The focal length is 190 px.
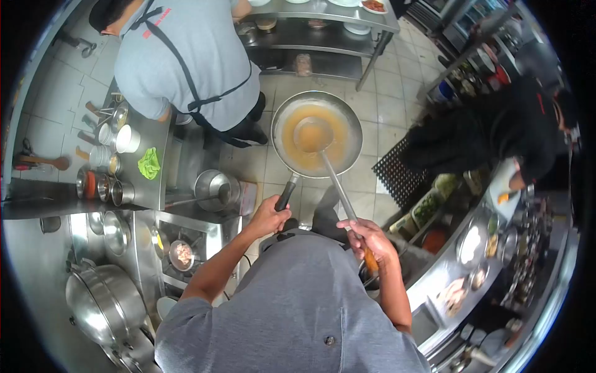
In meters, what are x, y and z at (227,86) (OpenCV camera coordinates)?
(-0.237, -0.354, 0.589)

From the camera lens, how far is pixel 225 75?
54.0cm

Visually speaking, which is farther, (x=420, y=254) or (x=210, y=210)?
(x=210, y=210)

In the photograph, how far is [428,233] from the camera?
2.977 feet

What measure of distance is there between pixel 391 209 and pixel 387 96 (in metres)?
1.014

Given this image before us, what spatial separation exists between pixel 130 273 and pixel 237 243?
76.5cm

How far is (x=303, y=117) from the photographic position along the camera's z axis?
60.8cm

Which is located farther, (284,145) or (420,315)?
(420,315)

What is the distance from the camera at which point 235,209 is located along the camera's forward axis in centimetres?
111.6

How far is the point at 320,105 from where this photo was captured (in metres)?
0.607

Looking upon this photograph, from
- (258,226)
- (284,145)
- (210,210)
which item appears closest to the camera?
(258,226)

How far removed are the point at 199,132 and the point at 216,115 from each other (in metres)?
0.502

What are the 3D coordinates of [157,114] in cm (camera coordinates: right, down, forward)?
(-45.5, -23.5, 48.5)

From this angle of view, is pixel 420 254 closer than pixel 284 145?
No

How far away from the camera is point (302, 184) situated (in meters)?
1.477

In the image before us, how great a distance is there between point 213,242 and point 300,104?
2.168 ft

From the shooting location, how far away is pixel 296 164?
620 mm

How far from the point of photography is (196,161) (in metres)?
1.055

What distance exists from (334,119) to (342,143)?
89mm

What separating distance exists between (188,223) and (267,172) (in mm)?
813

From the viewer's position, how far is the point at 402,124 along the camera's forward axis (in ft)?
4.770

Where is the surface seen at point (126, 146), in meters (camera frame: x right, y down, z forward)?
(-0.749, -0.174, 0.593)

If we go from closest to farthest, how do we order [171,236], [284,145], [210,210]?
[284,145] → [171,236] → [210,210]
